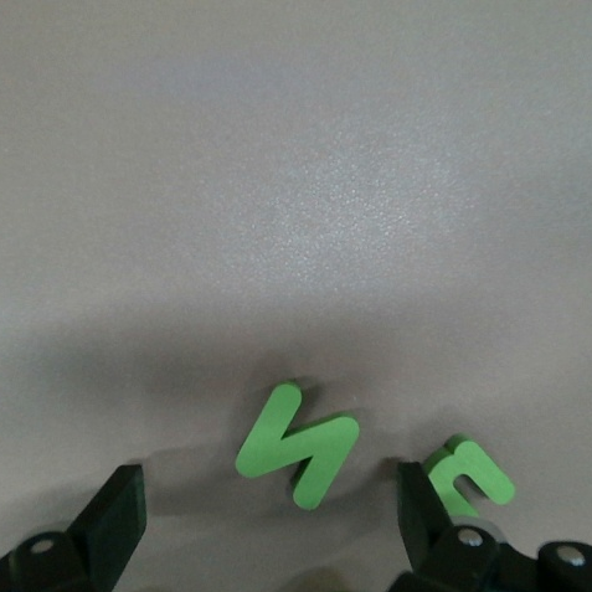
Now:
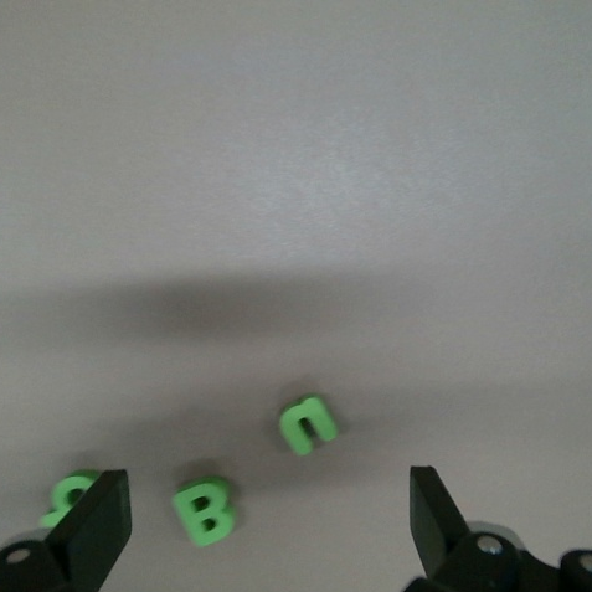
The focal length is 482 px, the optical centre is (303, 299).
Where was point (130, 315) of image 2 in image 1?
[261, 355]
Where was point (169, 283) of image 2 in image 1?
[306, 299]
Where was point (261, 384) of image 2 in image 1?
[458, 413]
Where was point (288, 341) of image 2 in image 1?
[485, 346]
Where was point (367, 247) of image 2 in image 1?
[567, 194]
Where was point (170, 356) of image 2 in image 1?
[326, 402]
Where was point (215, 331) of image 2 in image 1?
[382, 354]
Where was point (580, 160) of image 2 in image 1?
out of view
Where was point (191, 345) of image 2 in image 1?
[353, 380]
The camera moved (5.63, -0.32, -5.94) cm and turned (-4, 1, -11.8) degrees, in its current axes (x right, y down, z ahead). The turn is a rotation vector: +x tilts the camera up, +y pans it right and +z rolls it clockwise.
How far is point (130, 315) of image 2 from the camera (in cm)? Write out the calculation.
In image 1: (261, 355)
Lens distortion: small
With the camera's turn undone = (261, 355) rotated by (4, -1, 11.8) degrees = (246, 311)
Disparity in x = 246 - 130 = 116 px
Pixels from centre = 246 - 303 = -57 px
Depth = (focal length * move right - pixels from centre * move ahead) / disparity = (482 * 5.63 - (-57) * (-5.94)) / 116 = (2713.66 - 338.58) / 116 = 2375.08 / 116 = 20.5 cm
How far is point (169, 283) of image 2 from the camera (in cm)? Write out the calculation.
In image 1: (306, 299)
Lens distortion: small
With the camera's turn undone = (306, 299) rotated by (4, -1, 11.8) degrees = (301, 265)
Disparity in x = 301 - 169 = 132 px
Pixels from centre = 301 - 303 = -2 px
Depth = (focal length * move right - pixels from centre * move ahead) / disparity = (482 * 5.63 - (-2) * (-5.94)) / 132 = (2713.66 - 11.88) / 132 = 2701.78 / 132 = 20.5 cm
